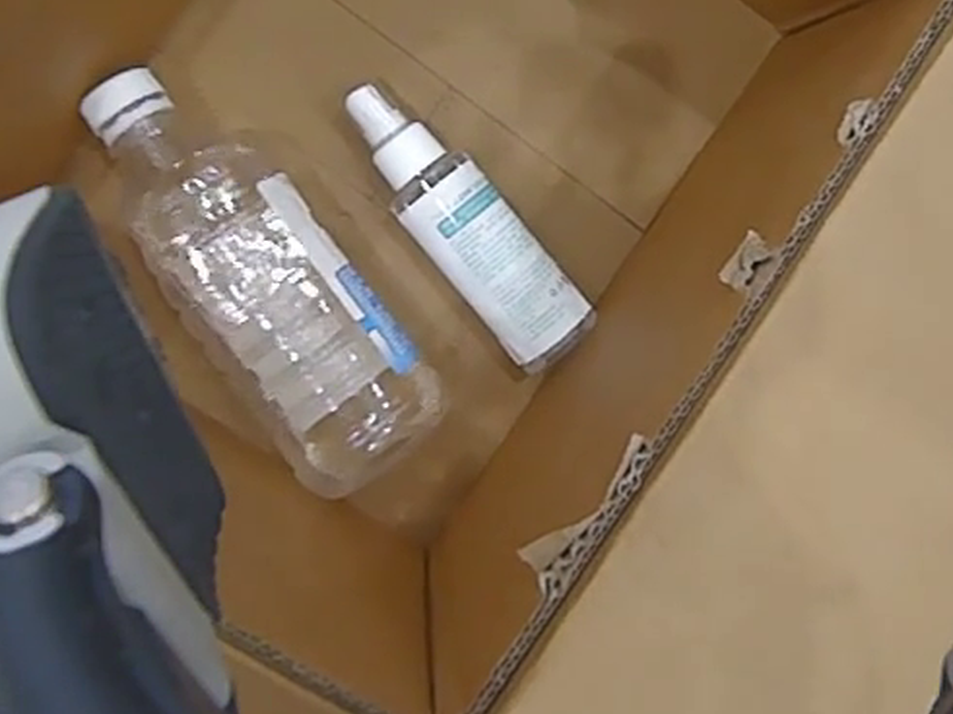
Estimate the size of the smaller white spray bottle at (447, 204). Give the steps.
Actual span ≈ 13.9 cm
Endpoints: (354, 90), (564, 347)
Apparent span = √((564 − 354)² + (347 − 90)²) = 332 px
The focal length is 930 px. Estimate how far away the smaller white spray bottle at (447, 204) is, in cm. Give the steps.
Distance from the camera = focal length × actual span / apparent span = 930 × 13.9 / 332 = 38.9 cm
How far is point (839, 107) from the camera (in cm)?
31.2
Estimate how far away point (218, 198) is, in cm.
35.2
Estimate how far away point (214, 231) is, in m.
0.35
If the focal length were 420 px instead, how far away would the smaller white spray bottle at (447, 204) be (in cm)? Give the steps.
Distance from the camera = focal length × actual span / apparent span = 420 × 13.9 / 332 = 17.6 cm
